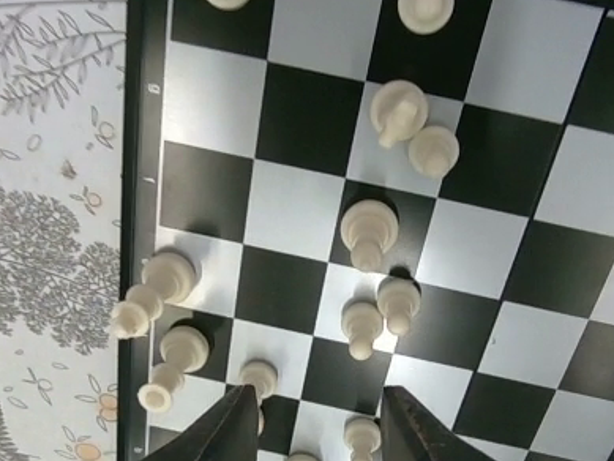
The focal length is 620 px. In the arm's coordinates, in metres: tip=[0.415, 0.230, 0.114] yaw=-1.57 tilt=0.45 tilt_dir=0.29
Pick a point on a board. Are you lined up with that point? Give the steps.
Board: at (553, 176)
Where the gripper would land: (349, 277)
Error right in the picture ~ 0.066 m
Error up in the picture ~ 0.039 m
Picture right, in the arm's axes = (cos(yaw), sin(yaw)) = (cos(-1.57), sin(-1.57)) = (0.001, -1.000)
Picture up, in the arm's axes = (-sin(yaw), cos(yaw)) = (1.000, 0.001)
Move = error right * picture right + error up * picture up = 0.066 * (0.001, -1.000) + 0.039 * (1.000, 0.001) = (0.039, -0.066) m
Goal = tip + move = (0.415, 0.230) + (0.039, -0.066) = (0.454, 0.164) m
Length of the move = sqrt(0.039**2 + (-0.066)**2) = 0.077 m
Lined up (within 0.02 m)? 0.077 >= 0.02, so no
